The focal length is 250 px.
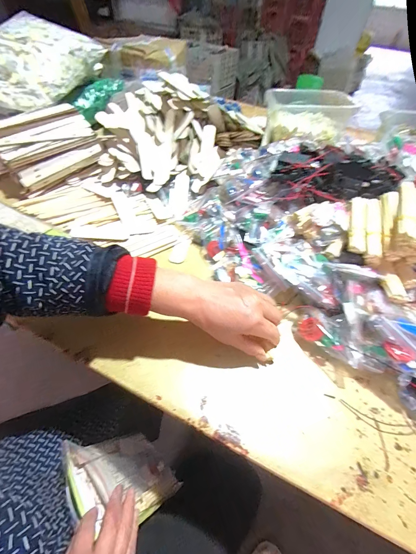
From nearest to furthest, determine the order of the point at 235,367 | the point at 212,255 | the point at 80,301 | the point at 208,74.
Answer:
1. the point at 80,301
2. the point at 235,367
3. the point at 212,255
4. the point at 208,74

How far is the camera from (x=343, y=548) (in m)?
0.74

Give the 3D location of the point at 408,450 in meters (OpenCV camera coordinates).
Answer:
(0.233, 0.202, 0.288)

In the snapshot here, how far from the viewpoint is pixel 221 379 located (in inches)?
12.86

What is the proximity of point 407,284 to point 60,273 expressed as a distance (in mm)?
436

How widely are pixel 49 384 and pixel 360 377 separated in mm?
1085

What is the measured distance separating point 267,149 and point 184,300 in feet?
1.49

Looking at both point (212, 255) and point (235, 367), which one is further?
point (212, 255)

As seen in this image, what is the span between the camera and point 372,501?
0.837ft

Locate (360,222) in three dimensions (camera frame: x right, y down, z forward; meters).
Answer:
(0.228, -0.082, 0.371)

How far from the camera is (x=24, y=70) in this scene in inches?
24.50

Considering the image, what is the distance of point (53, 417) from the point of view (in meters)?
0.45

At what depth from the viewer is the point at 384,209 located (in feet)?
1.18

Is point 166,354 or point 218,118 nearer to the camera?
point 166,354

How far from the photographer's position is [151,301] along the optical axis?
0.945 feet

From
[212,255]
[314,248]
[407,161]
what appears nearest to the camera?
[314,248]

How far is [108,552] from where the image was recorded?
10.79 inches

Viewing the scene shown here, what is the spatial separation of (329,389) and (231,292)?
0.19m

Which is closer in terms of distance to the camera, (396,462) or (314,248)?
(396,462)

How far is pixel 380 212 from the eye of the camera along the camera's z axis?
14.34 inches

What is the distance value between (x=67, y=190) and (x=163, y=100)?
306 mm

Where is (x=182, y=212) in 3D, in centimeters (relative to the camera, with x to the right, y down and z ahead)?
(-5.7, -14.4, 54.8)

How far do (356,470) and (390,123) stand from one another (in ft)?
2.82
